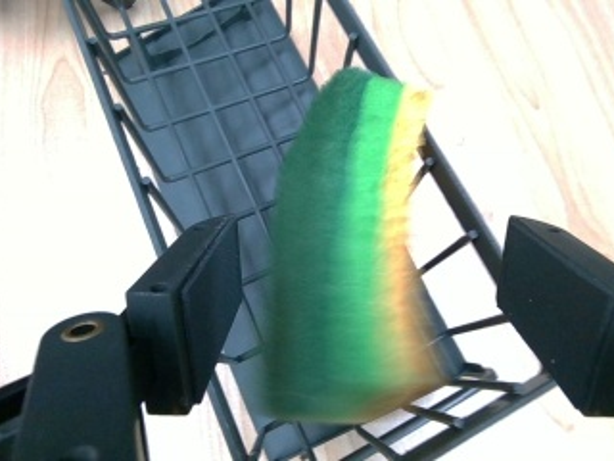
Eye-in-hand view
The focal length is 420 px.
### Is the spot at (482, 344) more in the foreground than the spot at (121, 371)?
nope

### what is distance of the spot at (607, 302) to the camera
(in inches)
Close to 2.5 inches.

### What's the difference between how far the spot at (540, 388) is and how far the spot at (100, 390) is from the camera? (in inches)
Depth difference is 1.9 inches.

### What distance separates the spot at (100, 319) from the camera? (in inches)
Close to 2.7 inches.

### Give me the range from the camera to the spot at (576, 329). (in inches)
That's 2.8 inches.

